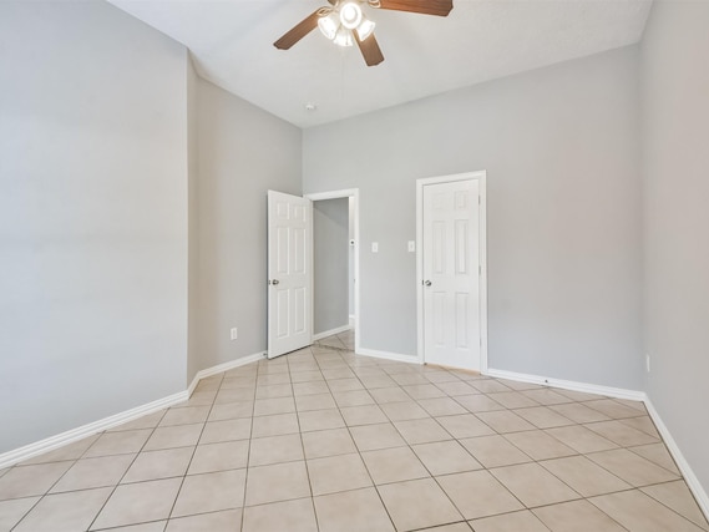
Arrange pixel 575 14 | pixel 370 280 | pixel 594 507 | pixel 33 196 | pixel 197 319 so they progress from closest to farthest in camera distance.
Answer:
pixel 594 507 < pixel 33 196 < pixel 575 14 < pixel 197 319 < pixel 370 280

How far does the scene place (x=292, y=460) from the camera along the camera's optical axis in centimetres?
186

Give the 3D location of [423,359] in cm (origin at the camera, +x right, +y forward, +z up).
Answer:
(75, 356, -103)

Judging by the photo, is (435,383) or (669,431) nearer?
(669,431)

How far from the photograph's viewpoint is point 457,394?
280cm

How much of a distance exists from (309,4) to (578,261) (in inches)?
115

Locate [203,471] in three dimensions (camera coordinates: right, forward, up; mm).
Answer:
(-831, 1762, -1133)

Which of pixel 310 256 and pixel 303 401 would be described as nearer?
pixel 303 401

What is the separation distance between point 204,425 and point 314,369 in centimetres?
134

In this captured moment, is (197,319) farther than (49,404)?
Yes

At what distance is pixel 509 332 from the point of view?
10.3ft

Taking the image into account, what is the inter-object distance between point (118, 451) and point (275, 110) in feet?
11.6

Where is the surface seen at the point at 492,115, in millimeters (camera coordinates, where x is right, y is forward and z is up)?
(1353, 3192, 1476)

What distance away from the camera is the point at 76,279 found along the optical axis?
2.07 metres

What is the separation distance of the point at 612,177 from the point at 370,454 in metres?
2.86

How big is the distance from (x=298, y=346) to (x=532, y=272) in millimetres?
2805

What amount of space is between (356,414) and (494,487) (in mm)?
1048

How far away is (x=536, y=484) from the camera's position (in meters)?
1.67

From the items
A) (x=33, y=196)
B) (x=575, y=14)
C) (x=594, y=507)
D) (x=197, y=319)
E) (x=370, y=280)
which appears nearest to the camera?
(x=594, y=507)

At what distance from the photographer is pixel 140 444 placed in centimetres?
203

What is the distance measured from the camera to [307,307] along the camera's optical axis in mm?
4282

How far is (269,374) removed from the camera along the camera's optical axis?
10.8ft

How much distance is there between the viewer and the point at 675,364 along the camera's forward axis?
1.89 meters
